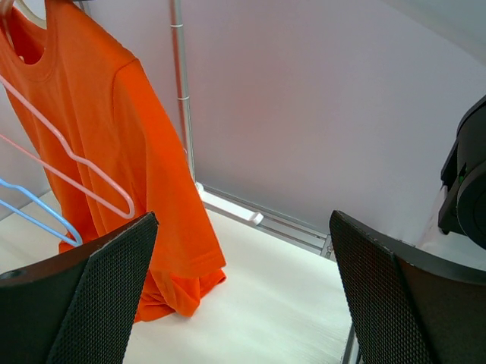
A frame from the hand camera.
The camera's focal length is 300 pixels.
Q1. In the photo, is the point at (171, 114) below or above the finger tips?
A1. above

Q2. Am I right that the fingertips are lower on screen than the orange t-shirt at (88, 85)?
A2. yes

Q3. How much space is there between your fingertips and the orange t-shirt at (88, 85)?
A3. 21.2 cm

